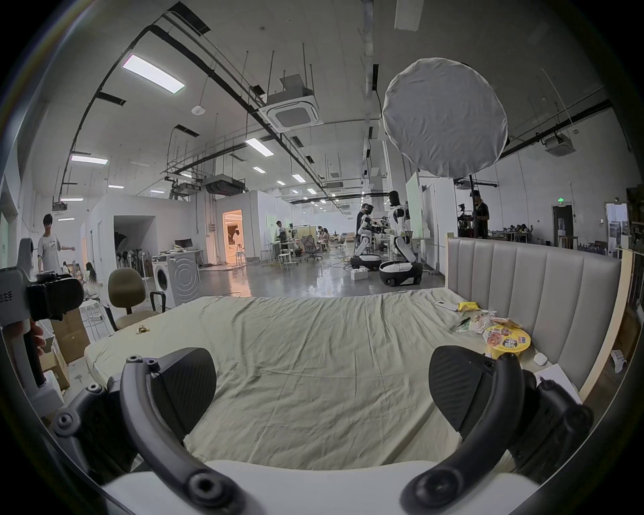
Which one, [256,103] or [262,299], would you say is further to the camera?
[256,103]

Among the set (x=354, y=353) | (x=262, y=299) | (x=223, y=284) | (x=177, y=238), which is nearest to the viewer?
(x=354, y=353)

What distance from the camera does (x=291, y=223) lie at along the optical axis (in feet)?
24.615

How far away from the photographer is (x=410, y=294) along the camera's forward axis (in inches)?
44.61

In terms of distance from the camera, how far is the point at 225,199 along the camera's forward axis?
7.345 m

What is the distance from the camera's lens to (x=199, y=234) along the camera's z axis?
6866mm

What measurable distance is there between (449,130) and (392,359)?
4.224ft

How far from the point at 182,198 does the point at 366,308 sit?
890.3 centimetres

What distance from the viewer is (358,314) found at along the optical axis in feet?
3.123

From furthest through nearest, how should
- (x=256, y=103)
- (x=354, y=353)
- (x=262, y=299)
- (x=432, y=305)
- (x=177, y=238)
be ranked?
(x=177, y=238) → (x=256, y=103) → (x=262, y=299) → (x=432, y=305) → (x=354, y=353)

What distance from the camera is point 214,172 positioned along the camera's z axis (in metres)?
6.680

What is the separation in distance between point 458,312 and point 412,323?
262 millimetres

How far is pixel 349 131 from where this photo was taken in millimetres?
6400

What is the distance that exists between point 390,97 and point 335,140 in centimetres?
736.7

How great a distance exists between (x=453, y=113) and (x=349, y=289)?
2.796 meters

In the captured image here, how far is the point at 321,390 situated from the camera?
0.447 m

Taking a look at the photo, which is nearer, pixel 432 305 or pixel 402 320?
pixel 402 320

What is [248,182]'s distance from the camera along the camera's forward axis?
25.074 ft

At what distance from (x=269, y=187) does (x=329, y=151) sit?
123.92 inches

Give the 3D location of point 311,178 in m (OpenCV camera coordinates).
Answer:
(-0.494, -3.461, 7.899)

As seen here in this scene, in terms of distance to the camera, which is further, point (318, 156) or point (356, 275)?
point (318, 156)

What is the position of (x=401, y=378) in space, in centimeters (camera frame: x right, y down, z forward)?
(23.1, 35.3, 45.3)

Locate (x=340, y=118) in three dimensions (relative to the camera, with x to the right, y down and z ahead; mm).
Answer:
(661, -4954, 5572)
